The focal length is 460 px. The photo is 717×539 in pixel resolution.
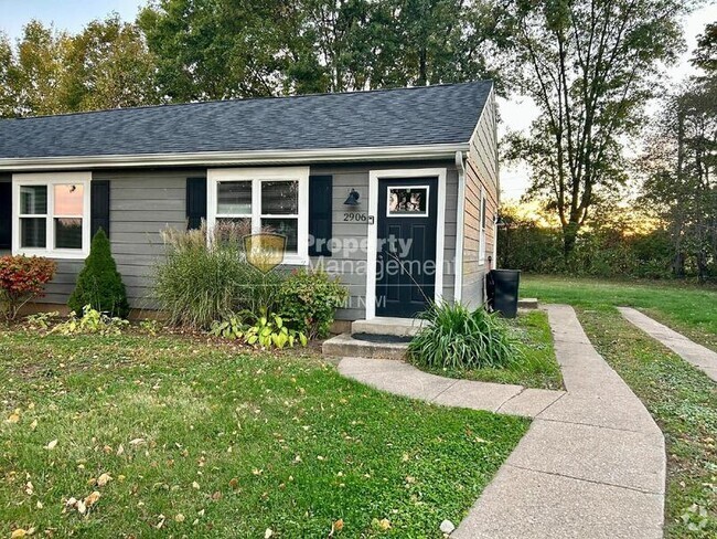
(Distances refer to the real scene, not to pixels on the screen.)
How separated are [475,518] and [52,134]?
31.9 feet

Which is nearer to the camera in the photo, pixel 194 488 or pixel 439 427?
pixel 194 488

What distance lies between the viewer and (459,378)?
176 inches

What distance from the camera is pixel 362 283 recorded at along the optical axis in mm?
6414

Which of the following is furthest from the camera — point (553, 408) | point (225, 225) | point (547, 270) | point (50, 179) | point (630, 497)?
point (547, 270)

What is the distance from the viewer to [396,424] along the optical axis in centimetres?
324

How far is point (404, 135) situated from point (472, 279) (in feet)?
8.05

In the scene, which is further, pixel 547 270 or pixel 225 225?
pixel 547 270

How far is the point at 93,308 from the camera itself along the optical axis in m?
6.78

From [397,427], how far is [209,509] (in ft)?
4.55

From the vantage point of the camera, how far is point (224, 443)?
2910 mm

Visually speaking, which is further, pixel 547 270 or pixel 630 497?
pixel 547 270

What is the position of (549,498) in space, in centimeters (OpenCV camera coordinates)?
(97, 116, 232)

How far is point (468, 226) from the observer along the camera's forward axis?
629 centimetres

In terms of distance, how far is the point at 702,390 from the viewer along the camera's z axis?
4.23 m

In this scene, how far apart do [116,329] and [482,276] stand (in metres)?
6.27

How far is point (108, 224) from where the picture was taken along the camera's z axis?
7.40 meters

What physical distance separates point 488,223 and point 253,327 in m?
5.88

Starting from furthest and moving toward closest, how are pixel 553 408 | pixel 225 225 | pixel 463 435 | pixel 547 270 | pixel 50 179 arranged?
pixel 547 270 > pixel 50 179 > pixel 225 225 > pixel 553 408 > pixel 463 435

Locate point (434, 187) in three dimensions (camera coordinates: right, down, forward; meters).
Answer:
(1.00, -1.08, 6.04)

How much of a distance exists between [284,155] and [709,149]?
706 inches

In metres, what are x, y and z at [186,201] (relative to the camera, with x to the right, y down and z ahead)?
(-2.64, -1.04, 7.05)

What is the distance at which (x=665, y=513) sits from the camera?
7.38 ft
